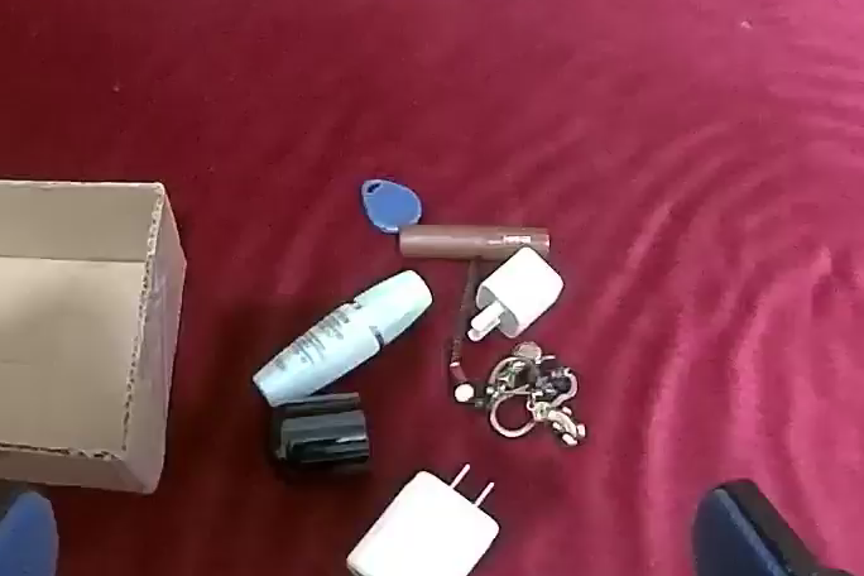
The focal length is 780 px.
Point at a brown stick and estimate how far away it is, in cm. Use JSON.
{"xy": [474, 243], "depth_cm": 37.6}
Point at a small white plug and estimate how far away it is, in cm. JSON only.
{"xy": [518, 300], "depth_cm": 35.1}
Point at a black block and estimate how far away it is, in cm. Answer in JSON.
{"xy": [322, 438], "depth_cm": 31.1}
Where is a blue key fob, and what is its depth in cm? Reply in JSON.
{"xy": [389, 205], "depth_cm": 39.2}
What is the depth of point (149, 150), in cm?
40.6
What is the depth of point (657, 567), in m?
0.322
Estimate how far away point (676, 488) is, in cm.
34.1
